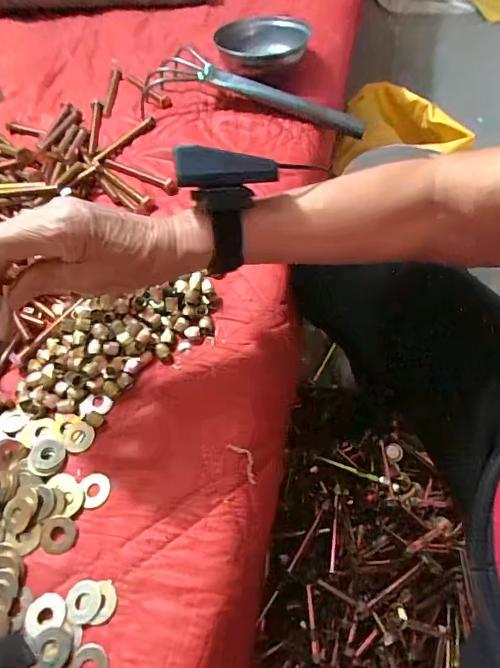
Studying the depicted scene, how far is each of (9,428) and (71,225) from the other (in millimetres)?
203

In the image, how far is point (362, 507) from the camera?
0.565m

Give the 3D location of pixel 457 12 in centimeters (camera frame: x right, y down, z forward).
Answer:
(91.5, -141.6, 178.2)

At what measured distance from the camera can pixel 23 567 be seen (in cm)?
32.9

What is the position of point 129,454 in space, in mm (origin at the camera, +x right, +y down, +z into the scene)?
(-96, 96, 367)

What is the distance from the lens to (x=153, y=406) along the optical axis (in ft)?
1.262

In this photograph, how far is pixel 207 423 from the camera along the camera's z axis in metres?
0.374

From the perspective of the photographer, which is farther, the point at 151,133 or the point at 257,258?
the point at 151,133

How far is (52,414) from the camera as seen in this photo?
0.385 m

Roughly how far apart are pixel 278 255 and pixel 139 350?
0.159 m

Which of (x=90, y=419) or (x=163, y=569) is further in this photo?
(x=90, y=419)

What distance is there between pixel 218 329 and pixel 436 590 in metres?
0.455

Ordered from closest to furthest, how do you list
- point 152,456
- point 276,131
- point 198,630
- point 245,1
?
point 198,630 < point 152,456 < point 276,131 < point 245,1

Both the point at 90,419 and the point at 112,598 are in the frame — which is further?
the point at 90,419

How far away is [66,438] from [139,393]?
6.6cm

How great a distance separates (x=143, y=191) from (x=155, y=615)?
1.375ft

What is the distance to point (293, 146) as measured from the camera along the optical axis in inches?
22.03

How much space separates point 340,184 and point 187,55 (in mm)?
408

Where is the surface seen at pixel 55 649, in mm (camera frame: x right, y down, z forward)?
(-123, 201, 302)

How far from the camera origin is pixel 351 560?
1.700ft

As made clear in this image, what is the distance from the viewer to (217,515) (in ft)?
1.118

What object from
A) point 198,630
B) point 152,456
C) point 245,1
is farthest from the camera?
point 245,1

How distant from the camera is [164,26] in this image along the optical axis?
27.68 inches
